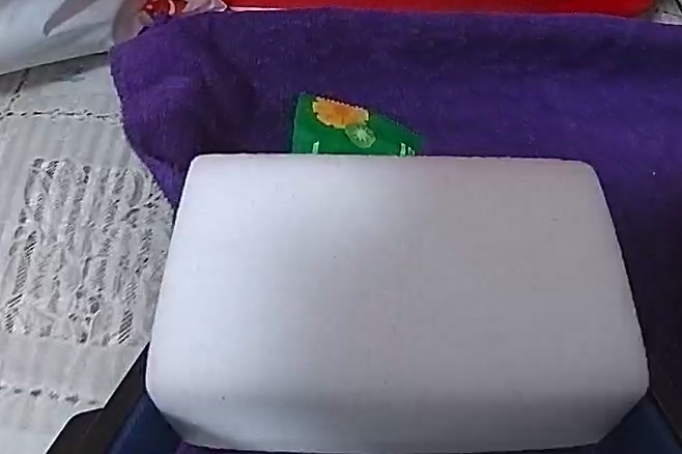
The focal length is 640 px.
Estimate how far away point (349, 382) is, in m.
0.090
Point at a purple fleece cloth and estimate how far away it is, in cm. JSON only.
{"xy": [622, 95], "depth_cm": 29.0}
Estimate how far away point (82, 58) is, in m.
0.269
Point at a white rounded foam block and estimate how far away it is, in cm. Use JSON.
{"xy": [340, 302], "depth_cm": 9.8}
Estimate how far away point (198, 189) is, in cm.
11.0
